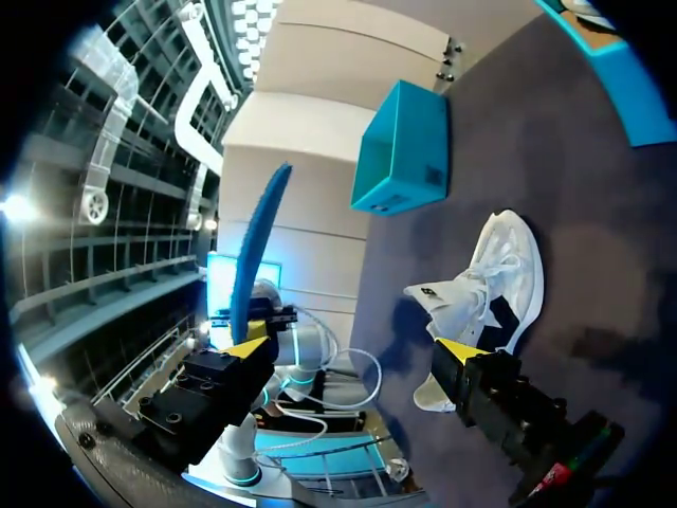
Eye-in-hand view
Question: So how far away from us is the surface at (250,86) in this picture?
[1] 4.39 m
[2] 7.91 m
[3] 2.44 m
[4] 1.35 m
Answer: [1]

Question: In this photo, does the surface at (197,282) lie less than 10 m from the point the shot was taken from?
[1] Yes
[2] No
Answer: [1]

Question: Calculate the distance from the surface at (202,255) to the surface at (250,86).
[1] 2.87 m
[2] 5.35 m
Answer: [2]

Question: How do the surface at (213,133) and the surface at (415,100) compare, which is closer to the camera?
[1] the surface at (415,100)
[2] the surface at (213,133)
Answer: [1]

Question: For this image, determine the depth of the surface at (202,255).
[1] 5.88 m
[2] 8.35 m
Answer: [1]

